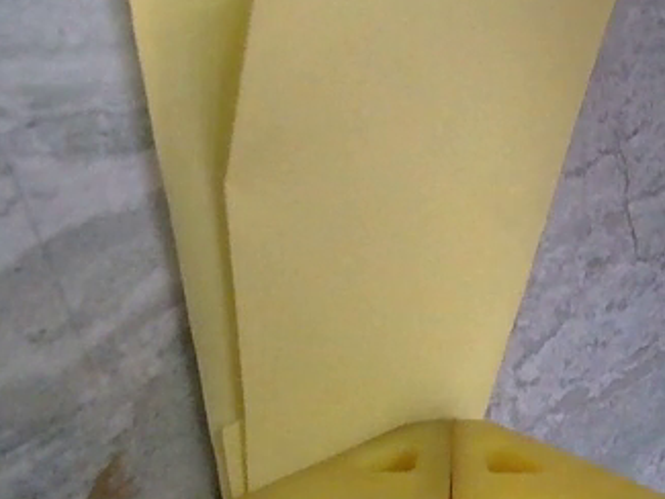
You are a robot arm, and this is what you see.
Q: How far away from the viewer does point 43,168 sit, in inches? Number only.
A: 2.4
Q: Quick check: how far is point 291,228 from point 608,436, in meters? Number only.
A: 0.073
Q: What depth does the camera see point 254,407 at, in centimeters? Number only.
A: 7.7
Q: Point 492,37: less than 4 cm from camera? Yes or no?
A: no
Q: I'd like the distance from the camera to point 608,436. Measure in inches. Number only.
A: 4.8
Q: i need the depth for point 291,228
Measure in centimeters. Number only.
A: 7.3
